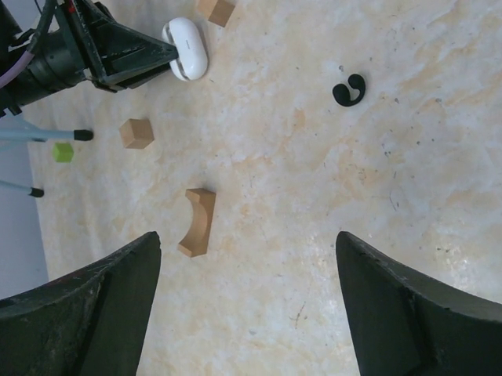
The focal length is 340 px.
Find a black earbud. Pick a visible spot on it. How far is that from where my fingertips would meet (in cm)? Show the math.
Where the fingertips would meet: at (248, 237), depth ≈ 14.9 cm
Black earbud: at (358, 82), depth ≈ 27.2 cm
Forward = object depth − fingertip depth = 27.2 − 14.9 = 12.3 cm
Right of the fingertips ≈ 8.5 cm
Down from the fingertips ≈ -10.7 cm
Straight-line distance = √(forward² + right² + down²) = √(12.3² + 8.5² + (-10.7)²) = 18.4 cm
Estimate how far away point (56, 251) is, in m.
0.686
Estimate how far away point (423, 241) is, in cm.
25.6
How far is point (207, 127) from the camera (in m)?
0.393
